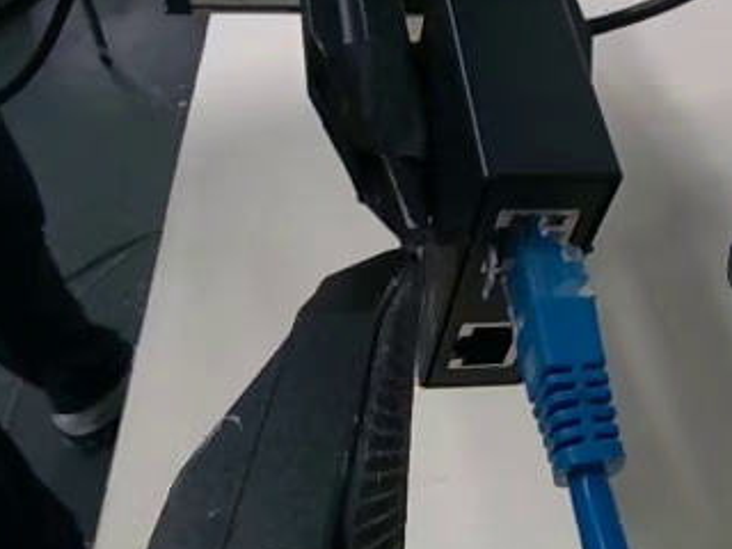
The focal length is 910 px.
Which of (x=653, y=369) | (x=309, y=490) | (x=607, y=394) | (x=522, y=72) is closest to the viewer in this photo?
(x=309, y=490)

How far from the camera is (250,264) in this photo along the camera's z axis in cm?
31.3

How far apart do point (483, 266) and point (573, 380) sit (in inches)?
1.09

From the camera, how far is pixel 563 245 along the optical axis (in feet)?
0.373

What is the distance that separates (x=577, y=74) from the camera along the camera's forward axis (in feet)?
0.398

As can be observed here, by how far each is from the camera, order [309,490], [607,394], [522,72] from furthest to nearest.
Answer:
[522,72], [607,394], [309,490]

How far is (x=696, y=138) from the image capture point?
0.278 meters

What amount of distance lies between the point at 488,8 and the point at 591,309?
49 mm

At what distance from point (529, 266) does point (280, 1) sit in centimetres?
10.2

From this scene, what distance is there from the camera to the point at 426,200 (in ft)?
0.420

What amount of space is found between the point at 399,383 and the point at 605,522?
0.025m

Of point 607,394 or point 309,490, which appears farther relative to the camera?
point 607,394

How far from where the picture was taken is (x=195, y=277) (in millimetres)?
318

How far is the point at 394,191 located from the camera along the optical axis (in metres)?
0.128

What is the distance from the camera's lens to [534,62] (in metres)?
0.122

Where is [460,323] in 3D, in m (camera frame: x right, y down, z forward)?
(0.014, 0.007, 0.130)

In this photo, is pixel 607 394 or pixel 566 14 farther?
pixel 566 14

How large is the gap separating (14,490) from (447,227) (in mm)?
955

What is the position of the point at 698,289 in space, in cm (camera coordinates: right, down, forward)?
(9.1, 0.4, 23.9)

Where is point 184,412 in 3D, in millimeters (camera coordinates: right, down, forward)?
(-52, 40, 280)

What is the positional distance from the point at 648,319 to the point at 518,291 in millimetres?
138

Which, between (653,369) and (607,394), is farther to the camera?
(653,369)

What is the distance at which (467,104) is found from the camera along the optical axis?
0.117m
